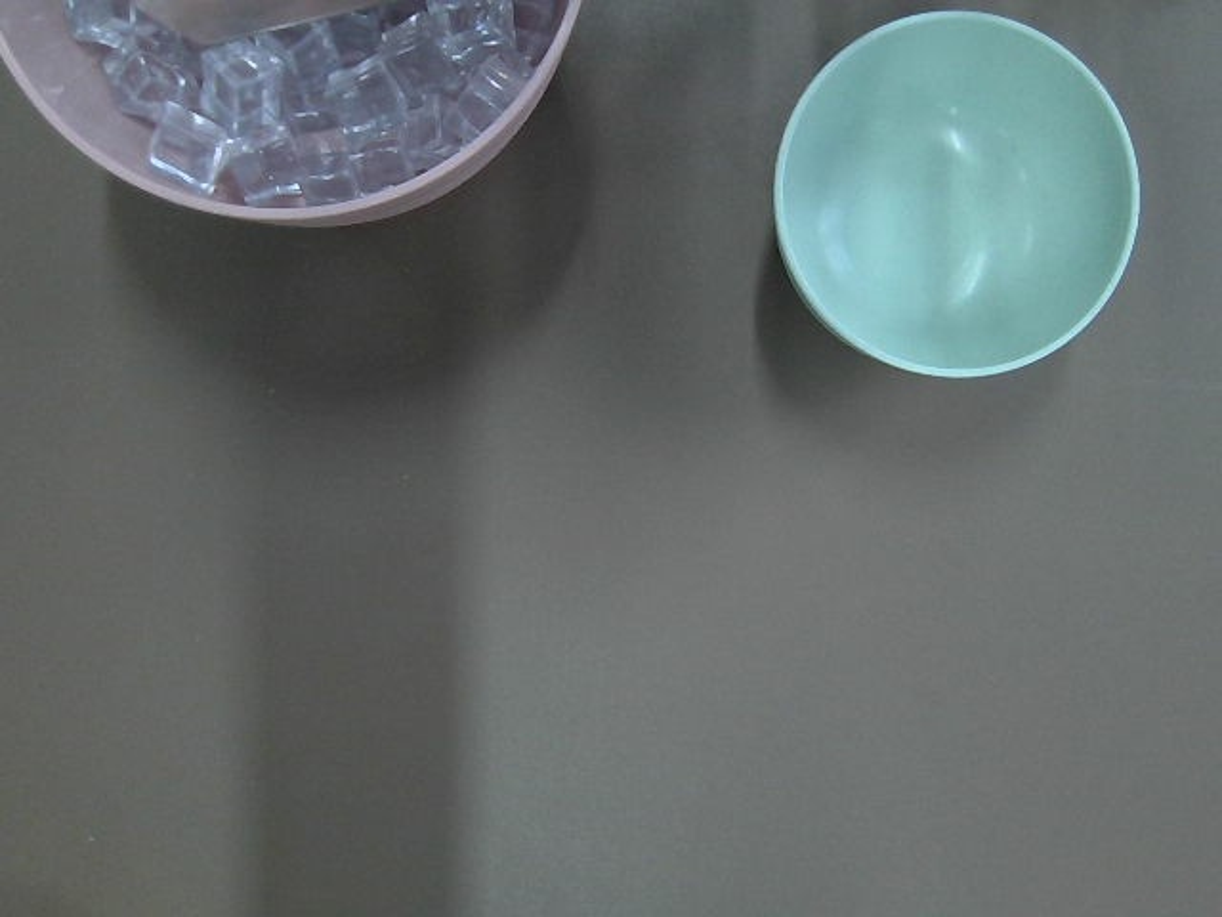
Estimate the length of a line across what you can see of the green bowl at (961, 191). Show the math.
Actual size: about 13.7 cm
Opposite edges: (776, 193), (1138, 193)
Size in the image = 1138 - 776 = 362 px
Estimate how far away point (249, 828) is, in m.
0.374
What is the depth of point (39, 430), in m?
0.372
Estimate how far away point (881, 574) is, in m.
0.382
